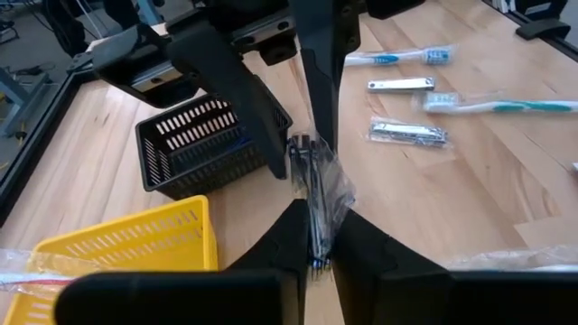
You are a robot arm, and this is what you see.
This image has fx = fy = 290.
Taking point (262, 148) as the reference, how far behind it is point (357, 78) in depth in millimeters? -> 269
Taking point (346, 121) as the reference, how far behind it is point (31, 24) in depth in millimeters? -> 3067
Taking point (127, 190) as the reference, how far behind it is point (7, 117) in depth in millimeters? -> 1901
